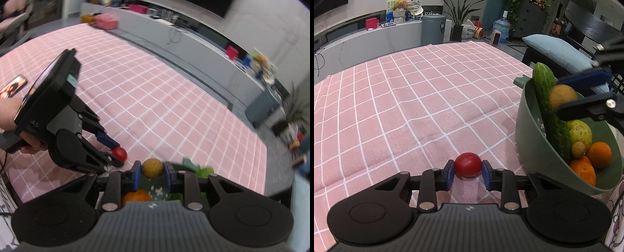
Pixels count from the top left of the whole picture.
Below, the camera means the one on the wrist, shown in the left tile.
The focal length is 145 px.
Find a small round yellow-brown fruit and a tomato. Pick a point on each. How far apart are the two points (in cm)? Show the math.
Small round yellow-brown fruit: pixel (152, 167), depth ~ 14.1 cm
Tomato: pixel (120, 152), depth ~ 25.6 cm
Offset in the image plane ~ 5.9 cm
Depth offset = 25.6 - 14.1 = 11.5 cm
Straight-line distance = sqrt(offset in the image plane**2 + depth offset**2) = sqrt(5.9**2 + 11.5**2) = 12.9 cm
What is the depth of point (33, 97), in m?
0.09
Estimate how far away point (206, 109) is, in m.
0.45
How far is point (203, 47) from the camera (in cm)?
132.3
